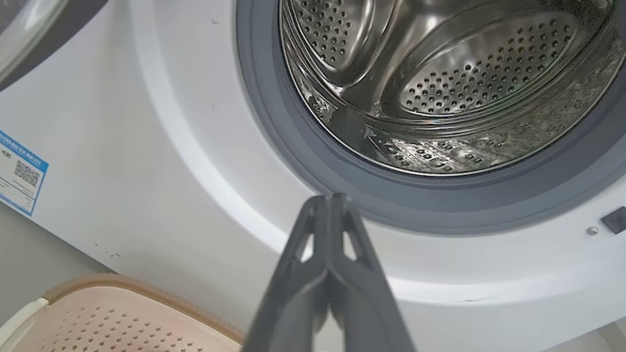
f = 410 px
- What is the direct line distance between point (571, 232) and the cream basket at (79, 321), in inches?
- Approx. 19 in.
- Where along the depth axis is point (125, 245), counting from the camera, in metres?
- Approx. 0.50 m.
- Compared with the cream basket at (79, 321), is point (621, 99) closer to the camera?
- Yes.
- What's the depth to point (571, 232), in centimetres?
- Approx. 37 cm.
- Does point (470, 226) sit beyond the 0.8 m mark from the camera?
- No.
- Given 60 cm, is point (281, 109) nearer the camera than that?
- Yes.
